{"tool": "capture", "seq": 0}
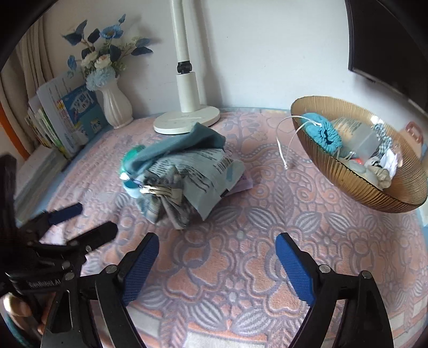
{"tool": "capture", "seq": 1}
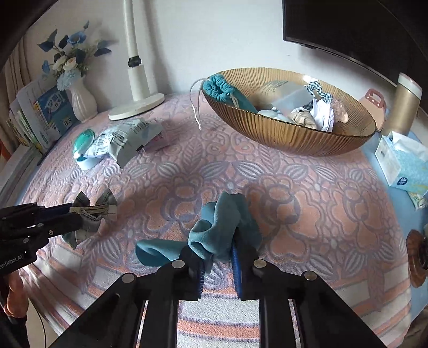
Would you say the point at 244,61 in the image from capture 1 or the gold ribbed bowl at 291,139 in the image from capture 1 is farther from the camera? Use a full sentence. When the point at 244,61 in the image from capture 1 and the gold ribbed bowl at 291,139 in the image from capture 1 are compared by camera distance, the farther is the point at 244,61 in the image from capture 1.
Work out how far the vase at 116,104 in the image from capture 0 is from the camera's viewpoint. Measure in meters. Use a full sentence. The distance between the lens and the vase at 116,104 in the image from capture 0 is 0.382m.
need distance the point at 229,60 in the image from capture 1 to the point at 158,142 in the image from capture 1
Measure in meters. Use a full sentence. Measured point to point, the point at 229,60 in the image from capture 1 and the point at 158,142 in the image from capture 1 are 0.322m apart.
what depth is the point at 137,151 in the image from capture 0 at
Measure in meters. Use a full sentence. The photo places the point at 137,151 in the image from capture 0 at a depth of 0.210m.
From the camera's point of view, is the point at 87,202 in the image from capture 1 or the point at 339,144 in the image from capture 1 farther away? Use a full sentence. For the point at 339,144 in the image from capture 1 versus the point at 87,202 in the image from capture 1, the deeper object is the point at 87,202 in the image from capture 1.
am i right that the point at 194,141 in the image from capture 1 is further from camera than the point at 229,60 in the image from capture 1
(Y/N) N.
